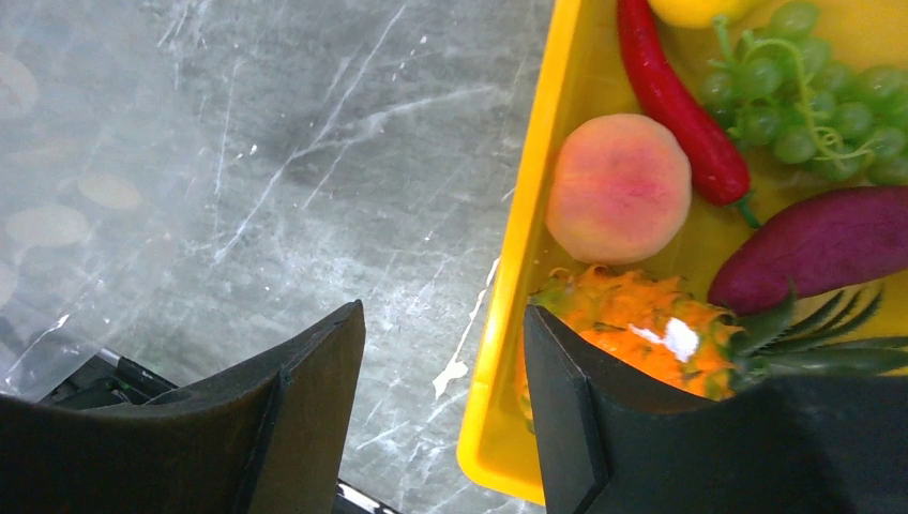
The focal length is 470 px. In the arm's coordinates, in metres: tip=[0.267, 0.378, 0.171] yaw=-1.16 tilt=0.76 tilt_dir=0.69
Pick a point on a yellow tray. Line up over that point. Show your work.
Yellow tray: pixel (585, 88)
Going straight down, the gripper lands at: (500, 264)
Gap right in the picture ≈ 0.039 m
Gap up in the picture ≈ 0.097 m
Picture right, in the arm's axes = (cos(yaw), sin(yaw)) = (cos(-1.16), sin(-1.16)) = (0.399, -0.917)
Picture up, in the arm's axes = (-sin(yaw), cos(yaw)) = (0.917, 0.399)
Move = gap right × picture right + gap up × picture up = 0.039 × (0.399, -0.917) + 0.097 × (0.917, 0.399) = (0.105, 0.003) m
Goal = tip + move = (0.267, 0.378) + (0.105, 0.003) = (0.372, 0.381) m
Distance to move = √(0.105² + 0.003²) = 0.105 m
Lined up already (within 0.02 m)? 0.105 ≥ 0.02, so no
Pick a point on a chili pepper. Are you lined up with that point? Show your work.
Chili pepper: pixel (666, 101)
Going straight down, the gripper lands at: (500, 264)
Gap right in the picture ≈ 0.081 m
Gap up in the picture ≈ 0.085 m
Picture right, in the arm's axes = (cos(yaw), sin(yaw)) = (cos(-1.16), sin(-1.16)) = (0.399, -0.917)
Picture up, in the arm's axes = (-sin(yaw), cos(yaw)) = (0.917, 0.399)
Move = gap right × picture right + gap up × picture up = 0.081 × (0.399, -0.917) + 0.085 × (0.917, 0.399) = (0.110, -0.040) m
Goal = tip + move = (0.267, 0.378) + (0.110, -0.040) = (0.377, 0.338) m
Distance to move = √(0.110² + (-0.040)²) = 0.117 m
Lined up (within 0.02 m)? 0.117 ≥ 0.02, so no
